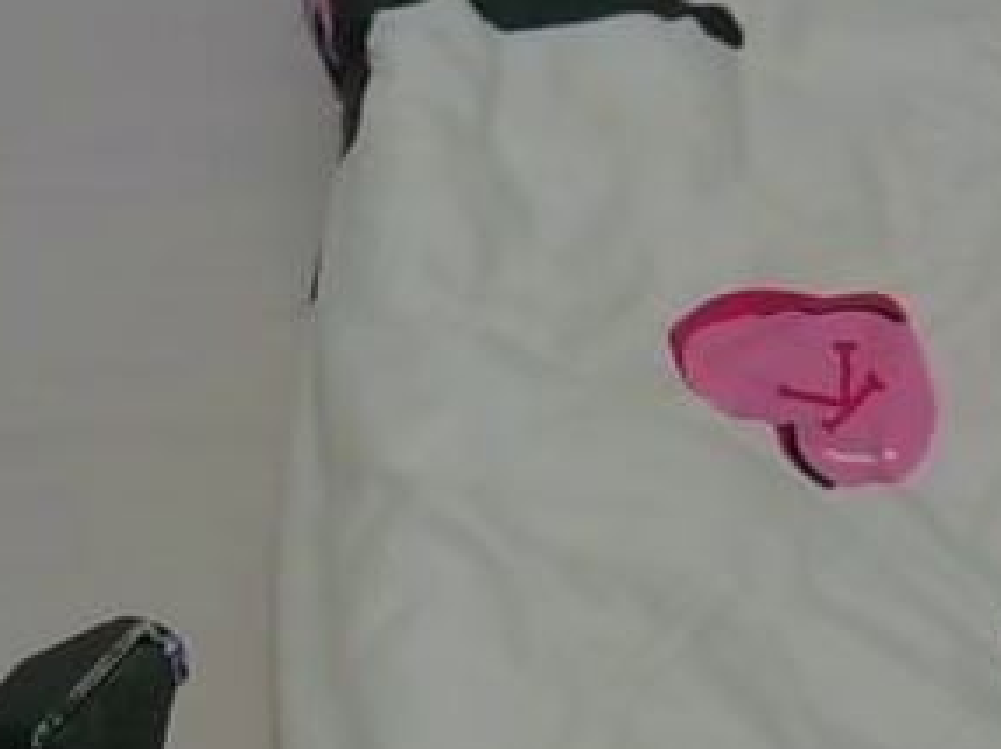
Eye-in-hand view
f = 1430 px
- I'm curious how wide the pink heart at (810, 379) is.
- 6.5 cm
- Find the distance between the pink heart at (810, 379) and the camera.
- 37.0 cm
